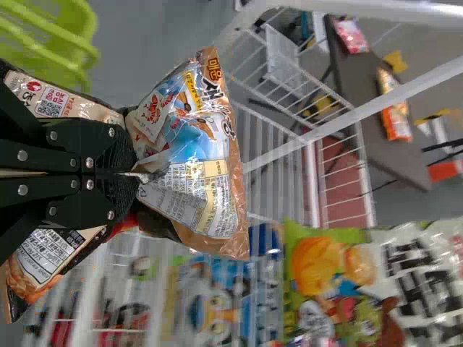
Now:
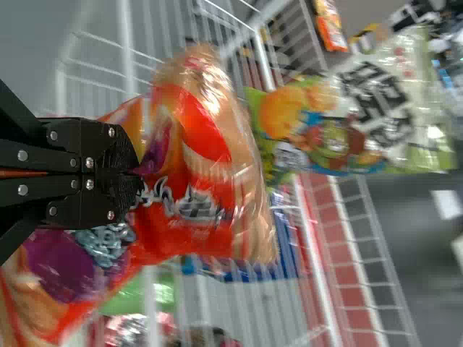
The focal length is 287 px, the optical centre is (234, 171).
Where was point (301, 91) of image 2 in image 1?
[339, 250]
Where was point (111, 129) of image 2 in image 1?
on the gripper
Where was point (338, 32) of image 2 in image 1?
[406, 124]
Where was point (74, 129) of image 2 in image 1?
on the gripper
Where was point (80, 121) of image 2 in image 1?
on the gripper
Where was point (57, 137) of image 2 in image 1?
on the gripper
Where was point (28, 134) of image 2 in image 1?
on the gripper
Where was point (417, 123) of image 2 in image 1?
out of view
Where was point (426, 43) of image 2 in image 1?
out of view
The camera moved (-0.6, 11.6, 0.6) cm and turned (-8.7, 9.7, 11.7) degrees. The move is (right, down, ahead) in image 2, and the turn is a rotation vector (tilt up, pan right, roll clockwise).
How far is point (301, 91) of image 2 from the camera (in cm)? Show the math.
Match in image 1: (339, 250)
Lens distortion: small
Without the rotation = (339, 250) rotated by (8.7, -9.7, -11.7) degrees = (293, 186)
Parallax in y = 186 − 91 = 95 px
Pixels from centre = 186 − 171 = 15 px
Depth = (focal length × move down − pixels from centre × move ahead) / parallax = (287 × 11.6 − 15 × 0.6) / 95 = (3329.2 − 9) / 95 = 3320.2 / 95 = 34.9 cm
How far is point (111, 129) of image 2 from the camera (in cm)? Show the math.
Match in image 1: it moves with the camera, so can't triangulate
Estimated depth ≈ 15.1 cm
